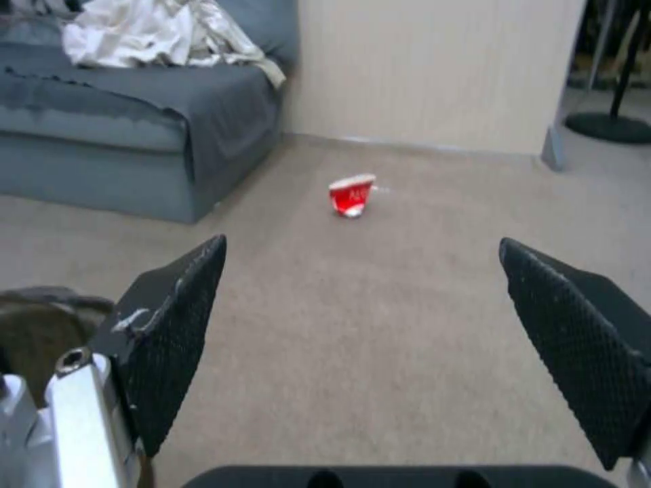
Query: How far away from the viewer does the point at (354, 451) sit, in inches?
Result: 18.9 in.
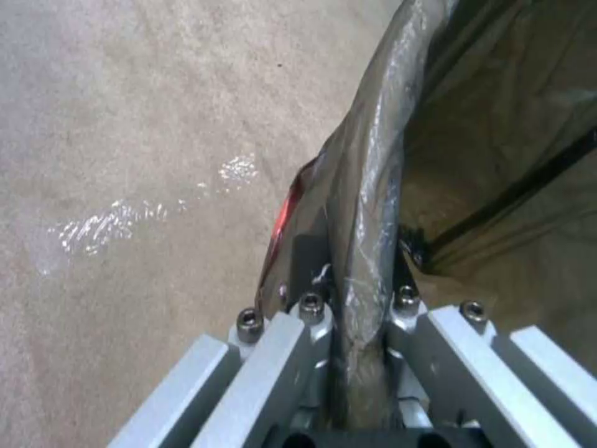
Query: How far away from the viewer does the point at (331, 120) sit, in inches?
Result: 24.5 in.
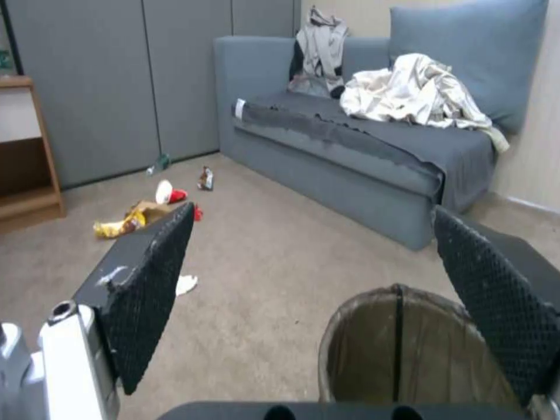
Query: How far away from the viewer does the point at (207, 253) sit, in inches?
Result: 39.3 in.
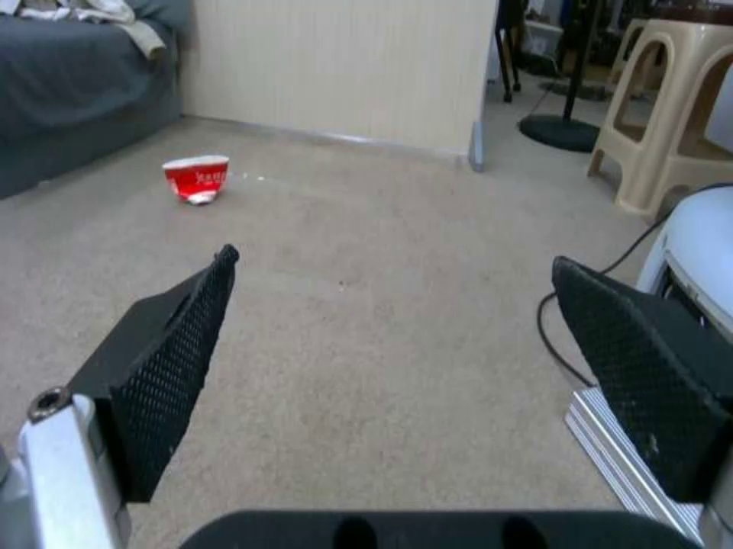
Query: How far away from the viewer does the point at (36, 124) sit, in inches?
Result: 35.6 in.
